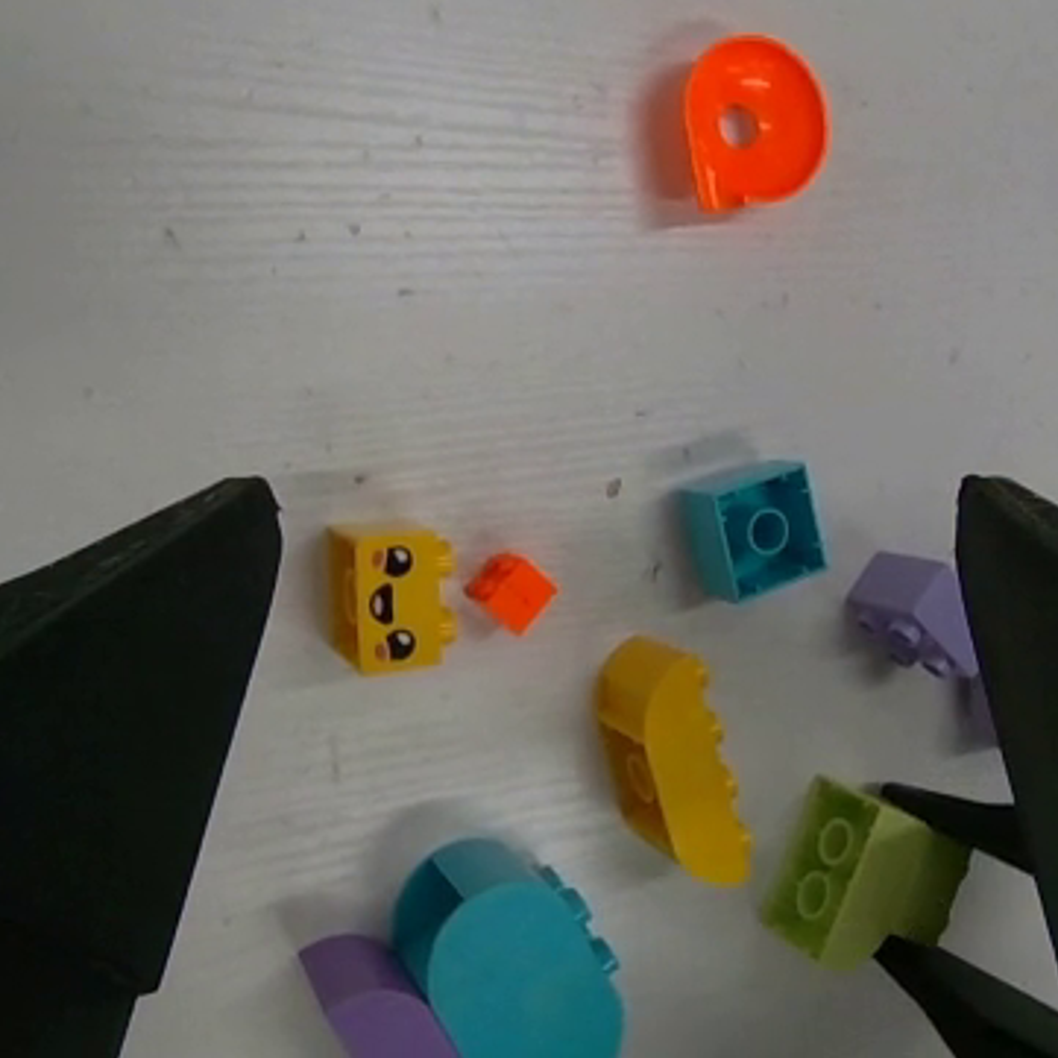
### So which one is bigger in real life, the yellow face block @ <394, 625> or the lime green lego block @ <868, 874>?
the lime green lego block

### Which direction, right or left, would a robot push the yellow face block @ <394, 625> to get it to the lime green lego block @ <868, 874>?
right

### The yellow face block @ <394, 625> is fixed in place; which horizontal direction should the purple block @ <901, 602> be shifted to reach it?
left

